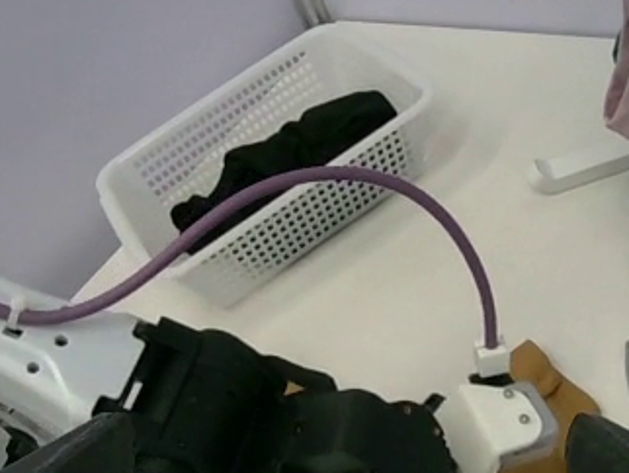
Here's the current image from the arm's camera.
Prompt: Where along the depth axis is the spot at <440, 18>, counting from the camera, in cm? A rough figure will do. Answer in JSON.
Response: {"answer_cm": 107}

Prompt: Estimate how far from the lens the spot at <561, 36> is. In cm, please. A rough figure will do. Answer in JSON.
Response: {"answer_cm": 95}

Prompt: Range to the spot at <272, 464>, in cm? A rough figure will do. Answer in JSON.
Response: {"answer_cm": 37}

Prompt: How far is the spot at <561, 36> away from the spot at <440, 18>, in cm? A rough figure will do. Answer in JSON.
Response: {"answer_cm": 19}

